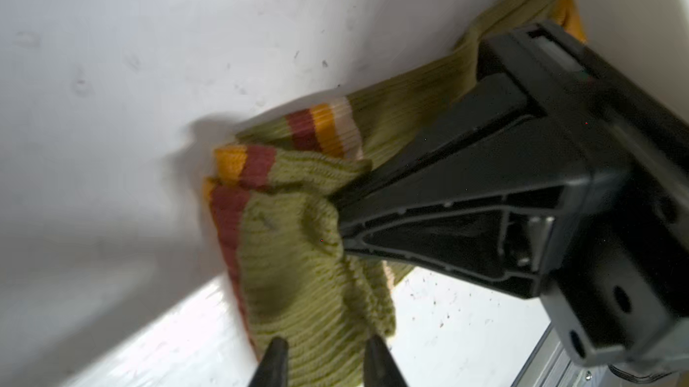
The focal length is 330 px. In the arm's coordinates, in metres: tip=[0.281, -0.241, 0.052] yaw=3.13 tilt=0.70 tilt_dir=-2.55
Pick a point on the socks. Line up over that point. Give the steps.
Socks: pixel (294, 273)
Going straight down, the gripper lands at: (289, 321)
Gap right in the image ≈ 0.003 m
Gap up in the image ≈ 0.015 m
Image right, in the arm's axes = (cos(yaw), sin(yaw)) = (cos(3.13), sin(3.13)) = (-1.000, 0.012)
Image up, in the arm's axes = (-sin(yaw), cos(yaw)) = (-0.012, -1.000)
Move = gap right × image right + gap up × image up = 0.003 × (-1.000, 0.012) + 0.015 × (-0.012, -1.000) = (-0.003, -0.015) m
Target = tip + move = (0.281, -0.241) + (-0.003, -0.015) = (0.278, -0.256) m
Length of the move = √((-0.003)² + (-0.015)²) = 0.015 m
Lined up before the move (within 0.02 m)? 0.015 < 0.02, so yes
